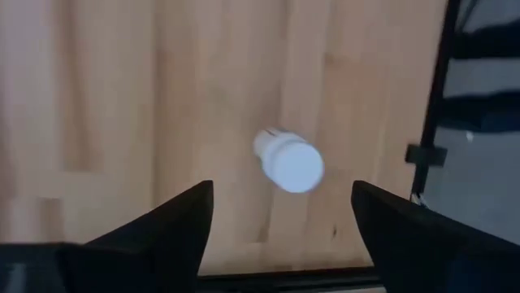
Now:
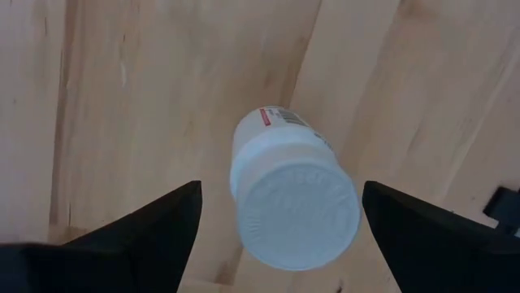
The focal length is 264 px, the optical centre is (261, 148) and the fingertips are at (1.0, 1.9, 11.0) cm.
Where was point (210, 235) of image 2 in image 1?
[248, 209]
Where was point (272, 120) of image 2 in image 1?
[274, 132]
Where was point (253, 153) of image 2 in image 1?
[273, 149]
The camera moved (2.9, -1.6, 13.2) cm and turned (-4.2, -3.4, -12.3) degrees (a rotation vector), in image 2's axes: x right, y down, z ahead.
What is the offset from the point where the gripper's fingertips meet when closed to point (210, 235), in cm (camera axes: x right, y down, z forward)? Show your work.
Match in image 1: (248, 209)
Lens distortion: small
With the camera's turn undone = (248, 209) rotated by (4.2, 3.4, 12.3) degrees = (253, 187)
Shift in y = 187 - 235 = -48 px
Pixels from centre = 187 - 148 = 39 px
Depth = (focal length · move down - pixels from centre · move ahead) / shift = (264 · (-1.6) - 39 · 13.2) / (-48) = (-422.4 - 514.8) / (-48) = -937.2 / (-48) = 19.5 cm
Right of the camera = (x - centre x) · depth / focal length = (210 - 261) · 19.5 / 264 = -3.8 cm
Down from the camera = (y - centre y) · depth / focal length = (235 - 148) · 19.5 / 264 = 6.4 cm
Offset = (right, down, depth) - fingertips = (-3.8, 6.4, 19.5) - (1.0, 1.9, 11.0) = (-4.8, 4.5, 8.5) cm
Between the fingers? no
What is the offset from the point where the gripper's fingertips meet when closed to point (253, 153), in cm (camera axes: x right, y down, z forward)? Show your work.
Match in image 1: (273, 149)
Lens distortion: small
With the camera's turn undone = (273, 149) rotated by (4.2, 3.4, 12.3) degrees = (290, 134)
Shift in x = 290 - 253 = 37 px
Pixels from centre = 290 - 261 = 29 px
Depth = (focal length · move right - pixels from centre · move ahead) / shift = (264 · 2.9 - 29 · 13.2) / 37 = (765.6 - 382.8) / 37 = 382.8 / 37 = 10.3 cm
Right of the camera = (x - centre x) · depth / focal length = (253 - 261) · 10.3 / 264 = -0.3 cm
Down from the camera = (y - centre y) · depth / focal length = (153 - 148) · 10.3 / 264 = 0.2 cm
Offset = (right, down, depth) - fingertips = (-0.3, 0.2, 10.3) - (1.0, 1.9, 11.0) = (-1.3, -1.7, -0.7) cm
Between the fingers? no
